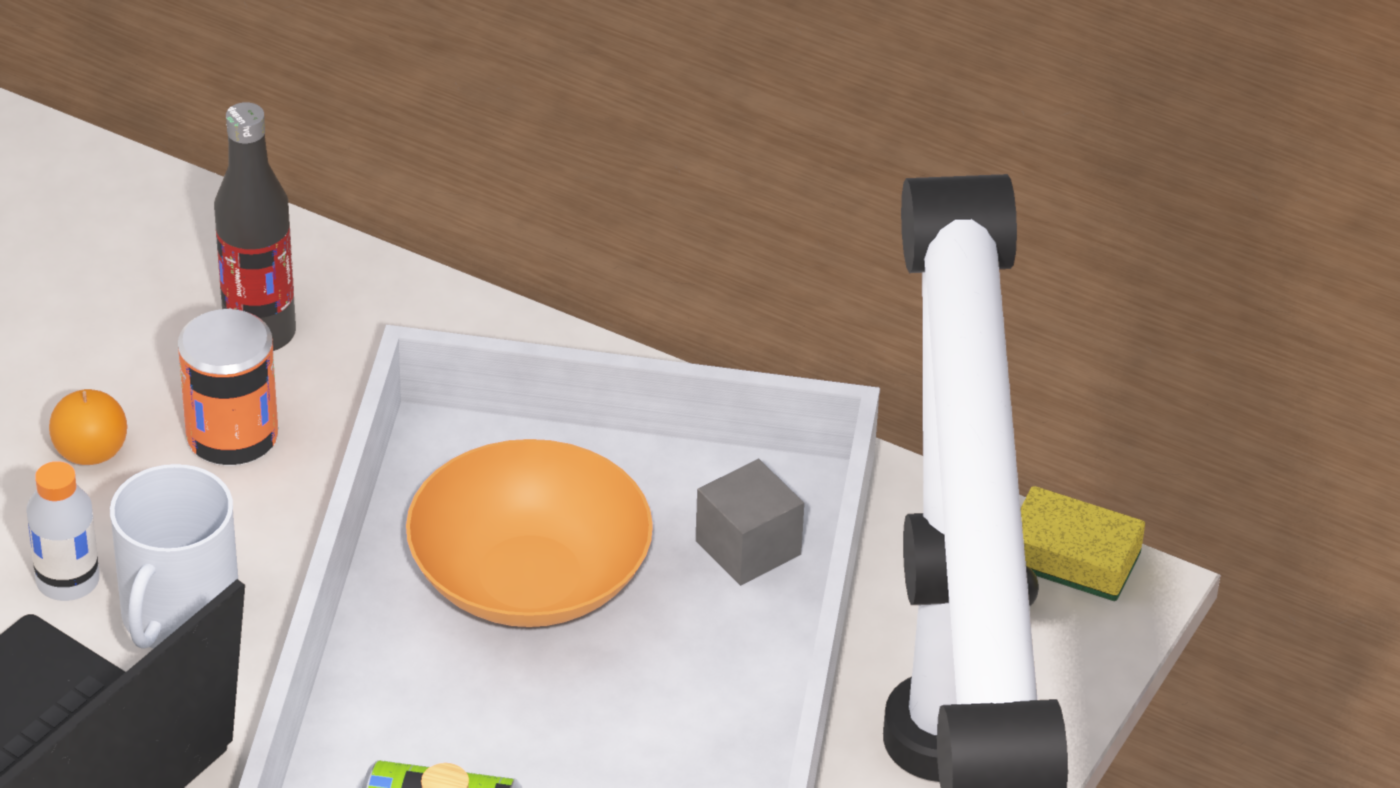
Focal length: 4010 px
Depth of the bowl @ column 529, row 531 from the viewer? Use m. No need to be exact. Leave out the unit. Answer: 3.2
how far apart the sponge @ column 1079, row 543 and the bottle @ column 62, row 534
Use m. No need to be exact. Leave out the unit. Answer: 0.8
How far is the sponge @ column 1079, row 543 from where the picture was taken? Use m. No need to be exact. Leave out the unit. Answer: 3.1
